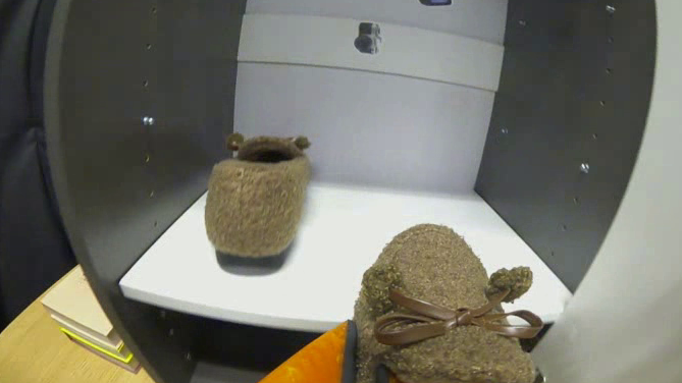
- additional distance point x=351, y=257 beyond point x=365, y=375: 6.4 inches.
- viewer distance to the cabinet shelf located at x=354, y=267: 9.7 inches.
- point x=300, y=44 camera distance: 14.4 inches.
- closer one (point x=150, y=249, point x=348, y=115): Point x=150, y=249.
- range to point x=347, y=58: 14.7 inches.
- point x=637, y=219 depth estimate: 5.5 inches.
